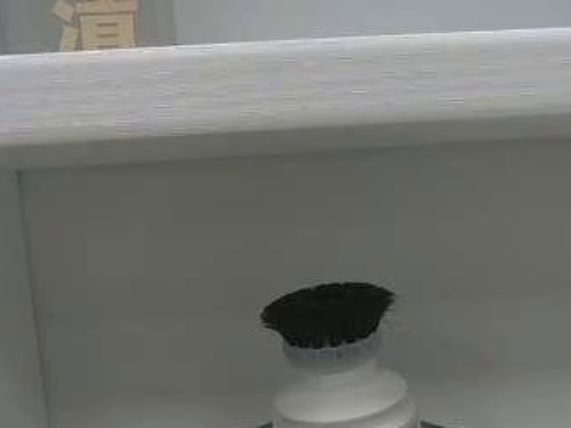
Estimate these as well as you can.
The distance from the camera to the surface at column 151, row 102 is 135 mm.
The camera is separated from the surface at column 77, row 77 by 134 mm.
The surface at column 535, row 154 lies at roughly 219 mm from the camera.
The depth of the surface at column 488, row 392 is 216 mm.
